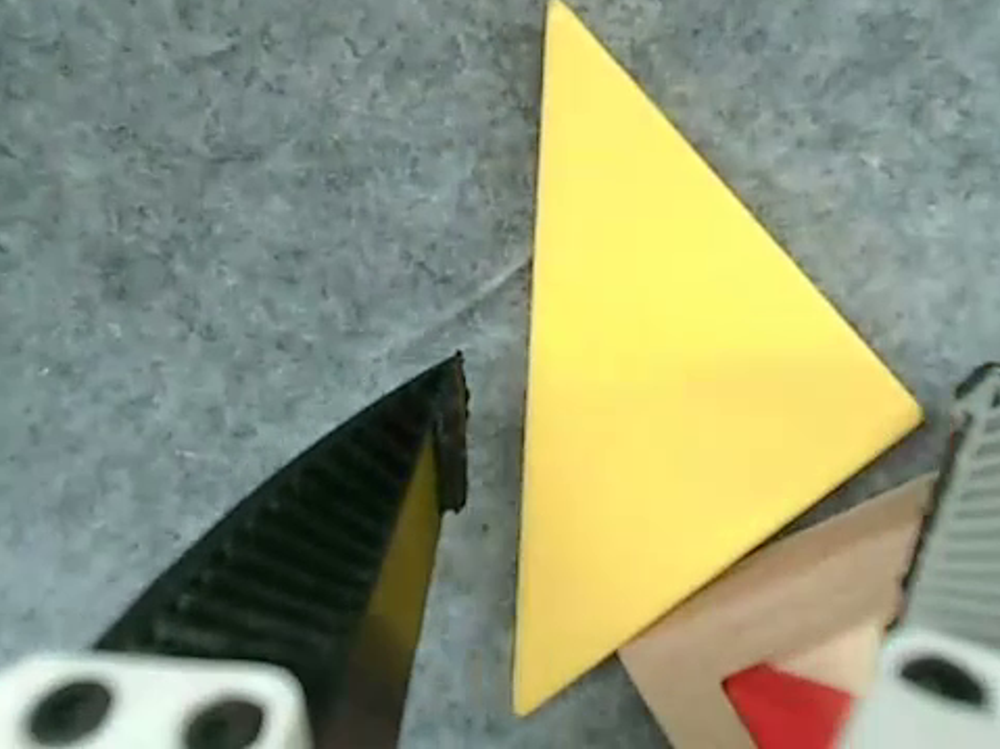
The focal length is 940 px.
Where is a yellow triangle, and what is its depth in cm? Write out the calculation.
Location: (708, 395)
Endpoints: (531, 356), (890, 374)
Size in pixels = sqrt((890 - 531)**2 + (374 - 356)**2) = 359 px
True size ~ 4.4 cm
Depth = focal length * true size / size in pixels = 940 * 4.4 / 359 = 11.5 cm
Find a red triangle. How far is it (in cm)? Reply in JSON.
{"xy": [792, 712], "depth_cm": 12.4}
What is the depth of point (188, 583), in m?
0.086
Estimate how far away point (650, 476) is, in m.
0.121
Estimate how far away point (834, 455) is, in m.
0.117
